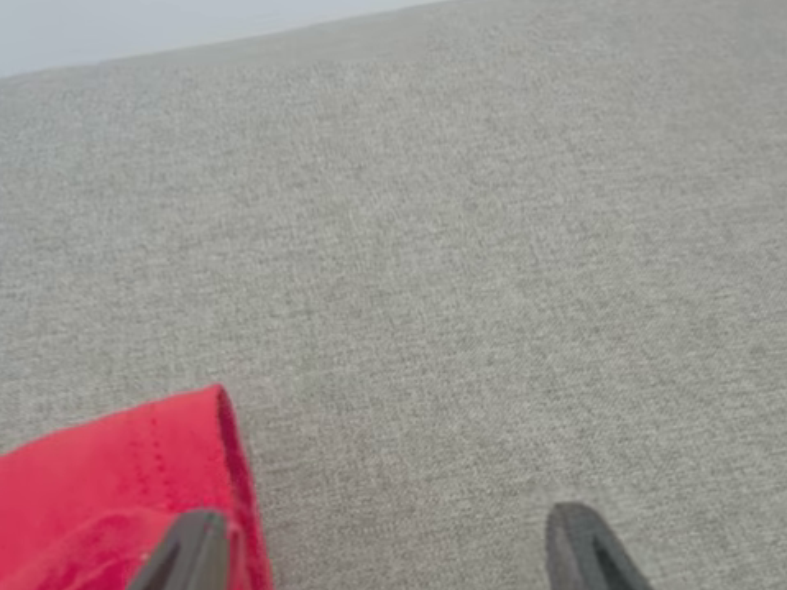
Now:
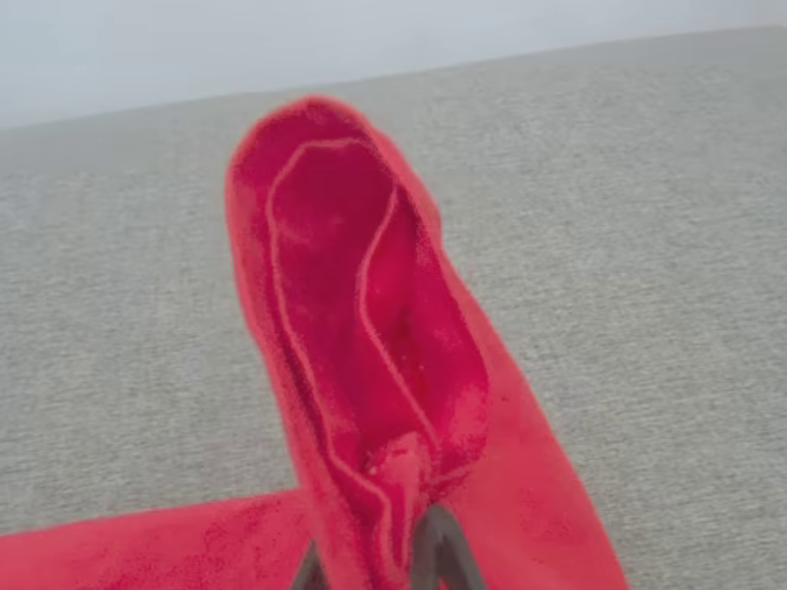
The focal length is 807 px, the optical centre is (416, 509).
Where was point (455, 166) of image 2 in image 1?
[245, 117]
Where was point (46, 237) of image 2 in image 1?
out of view
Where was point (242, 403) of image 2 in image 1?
out of view
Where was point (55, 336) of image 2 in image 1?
out of view
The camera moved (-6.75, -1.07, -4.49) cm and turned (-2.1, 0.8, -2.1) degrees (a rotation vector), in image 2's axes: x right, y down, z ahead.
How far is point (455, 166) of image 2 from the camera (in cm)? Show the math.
In image 1: (245, 117)
Lens distortion: small
Without the rotation = (245, 117) rotated by (2.1, -0.8, 2.1) degrees = (245, 72)
Shift in x = 245 - 455 = -210 px
Pixels from centre = 245 - 416 = -171 px
Depth = (focal length · move right - pixels from centre · move ahead) / shift = (807 · (-6.75) - (-171) · (-4.49)) / (-210) = (-5447.25 - 767.79) / (-210) = -6215.04 / (-210) = 29.6 cm
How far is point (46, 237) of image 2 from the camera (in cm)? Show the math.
In image 1: out of view, so can't triangulate
Depth ≈ 27.6 cm
